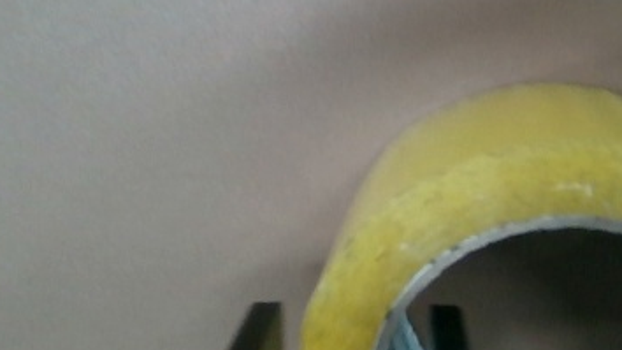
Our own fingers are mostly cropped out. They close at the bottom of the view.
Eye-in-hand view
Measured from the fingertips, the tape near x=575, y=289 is 6 cm away.
